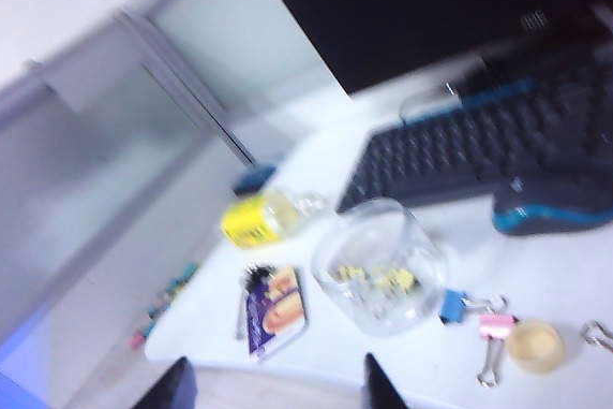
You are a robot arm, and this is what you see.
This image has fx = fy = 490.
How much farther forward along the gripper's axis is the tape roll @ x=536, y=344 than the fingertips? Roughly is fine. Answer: around 15 cm
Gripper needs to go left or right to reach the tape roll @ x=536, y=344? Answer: right
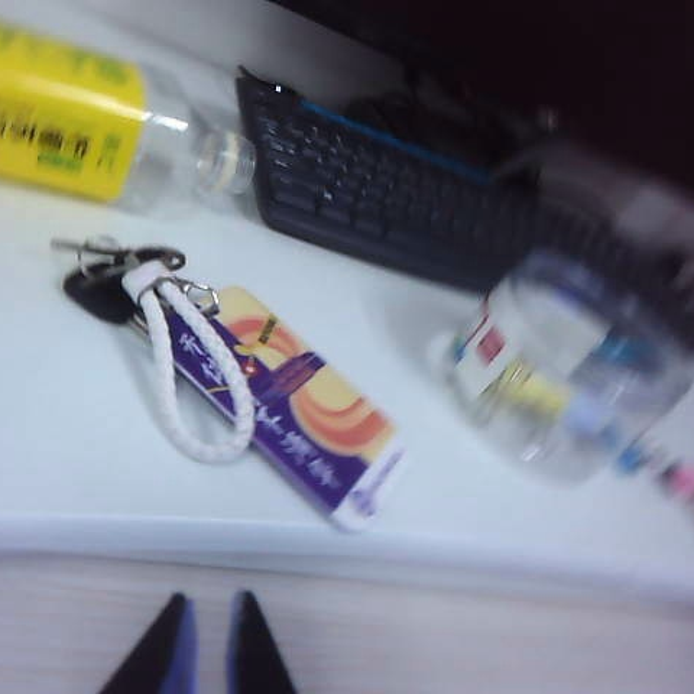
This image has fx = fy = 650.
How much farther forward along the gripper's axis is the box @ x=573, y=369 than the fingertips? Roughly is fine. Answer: around 19 cm
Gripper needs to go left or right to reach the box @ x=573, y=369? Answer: right
